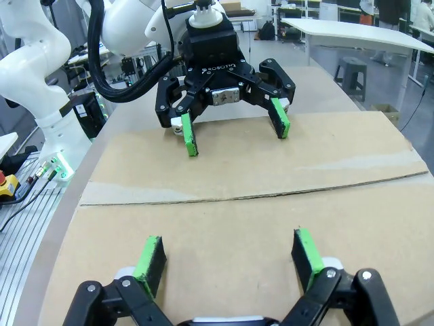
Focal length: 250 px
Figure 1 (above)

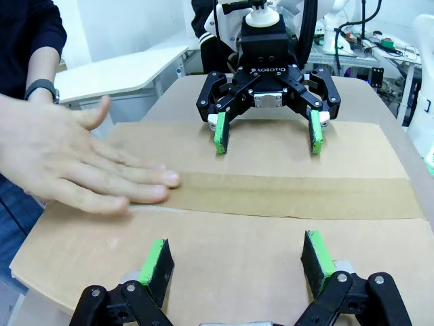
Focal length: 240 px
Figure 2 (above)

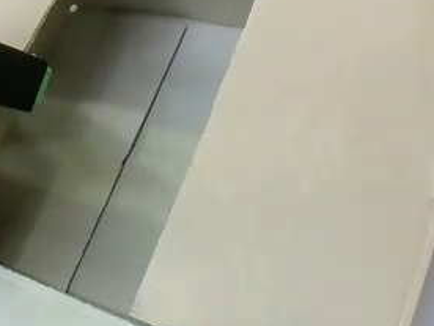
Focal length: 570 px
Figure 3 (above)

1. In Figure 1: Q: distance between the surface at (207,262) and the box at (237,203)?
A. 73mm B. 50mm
B
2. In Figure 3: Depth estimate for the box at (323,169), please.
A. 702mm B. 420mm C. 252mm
C
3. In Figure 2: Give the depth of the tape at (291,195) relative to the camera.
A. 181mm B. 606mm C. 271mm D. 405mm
A
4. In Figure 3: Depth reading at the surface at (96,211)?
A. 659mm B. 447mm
B
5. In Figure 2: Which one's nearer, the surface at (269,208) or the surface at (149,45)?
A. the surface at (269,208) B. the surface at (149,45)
A
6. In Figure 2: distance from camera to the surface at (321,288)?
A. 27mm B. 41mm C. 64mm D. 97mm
D
